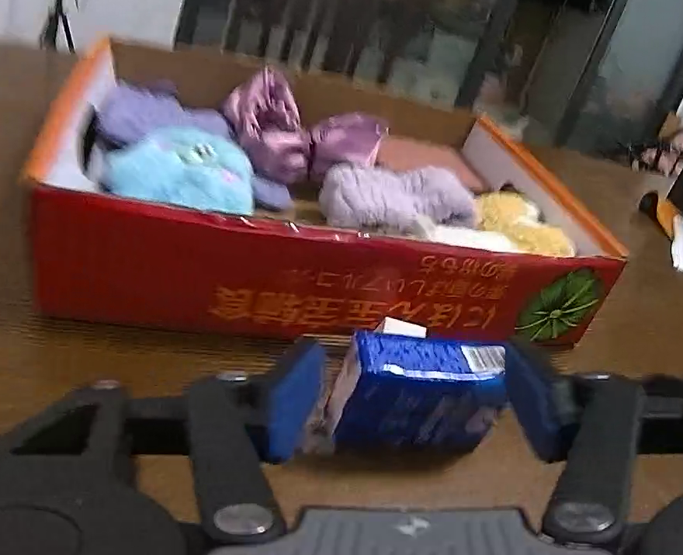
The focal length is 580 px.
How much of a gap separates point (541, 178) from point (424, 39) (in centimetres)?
192.6

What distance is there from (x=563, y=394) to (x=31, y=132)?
40.9 cm

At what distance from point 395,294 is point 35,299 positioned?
6.94 inches

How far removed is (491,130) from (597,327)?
0.191 metres

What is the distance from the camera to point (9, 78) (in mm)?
436

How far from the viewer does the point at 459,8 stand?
204.6 cm

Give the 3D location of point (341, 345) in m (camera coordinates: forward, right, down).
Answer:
(0.296, -0.001, 0.034)

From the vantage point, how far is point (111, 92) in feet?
1.217

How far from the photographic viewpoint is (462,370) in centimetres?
23.3

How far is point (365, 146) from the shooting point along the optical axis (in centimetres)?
40.7

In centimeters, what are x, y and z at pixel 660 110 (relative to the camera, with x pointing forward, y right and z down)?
(248.6, 158.1, -81.0)

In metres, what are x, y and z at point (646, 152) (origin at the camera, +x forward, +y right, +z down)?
(2.041, 1.209, -0.481)

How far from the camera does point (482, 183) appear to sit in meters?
0.460

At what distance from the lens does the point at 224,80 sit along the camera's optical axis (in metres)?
0.423

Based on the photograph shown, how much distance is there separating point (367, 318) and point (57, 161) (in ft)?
0.564

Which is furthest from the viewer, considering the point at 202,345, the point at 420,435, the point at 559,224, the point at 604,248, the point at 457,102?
the point at 457,102

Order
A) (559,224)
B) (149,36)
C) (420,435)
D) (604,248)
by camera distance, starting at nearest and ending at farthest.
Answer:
(420,435)
(604,248)
(559,224)
(149,36)

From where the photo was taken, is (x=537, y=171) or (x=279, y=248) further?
(x=537, y=171)

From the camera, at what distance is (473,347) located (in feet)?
0.807

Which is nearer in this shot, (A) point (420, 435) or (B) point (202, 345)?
(A) point (420, 435)

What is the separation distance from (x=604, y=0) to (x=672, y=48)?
0.449 metres

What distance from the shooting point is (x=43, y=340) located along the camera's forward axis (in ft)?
0.797

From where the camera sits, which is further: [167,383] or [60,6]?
[60,6]
